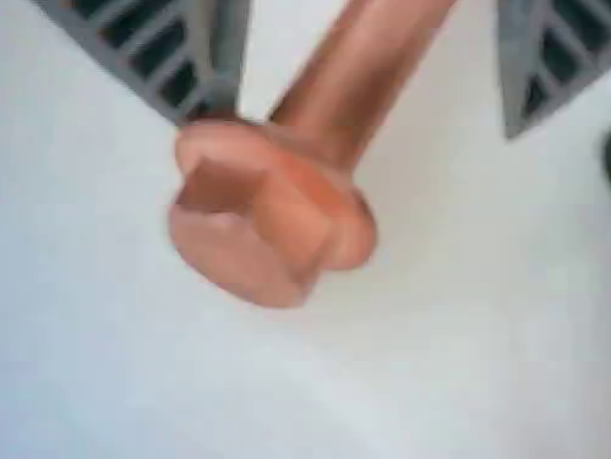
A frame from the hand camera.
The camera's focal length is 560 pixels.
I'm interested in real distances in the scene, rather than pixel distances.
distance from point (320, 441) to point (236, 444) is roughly 2.3 cm
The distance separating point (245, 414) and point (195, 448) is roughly 1.9 cm.
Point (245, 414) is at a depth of 14.5 cm.
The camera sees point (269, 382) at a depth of 14.0 cm.
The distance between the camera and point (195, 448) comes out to 15.1 cm.
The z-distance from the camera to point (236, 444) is 15.0 cm.
